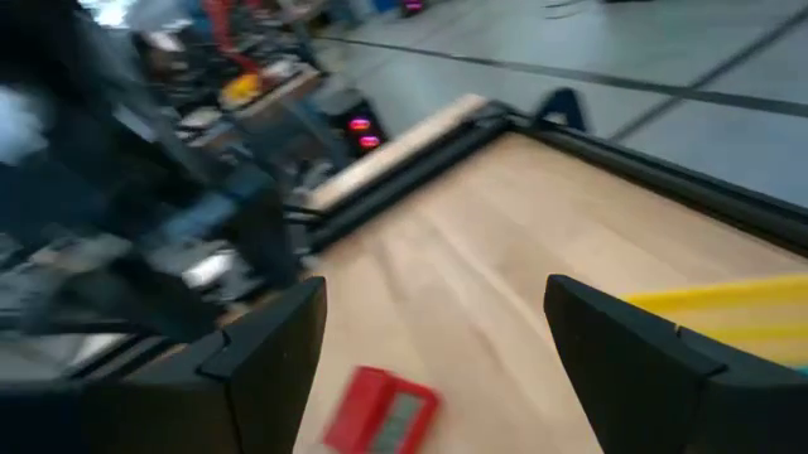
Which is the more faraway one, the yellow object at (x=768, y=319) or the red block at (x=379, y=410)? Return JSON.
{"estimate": "red block"}
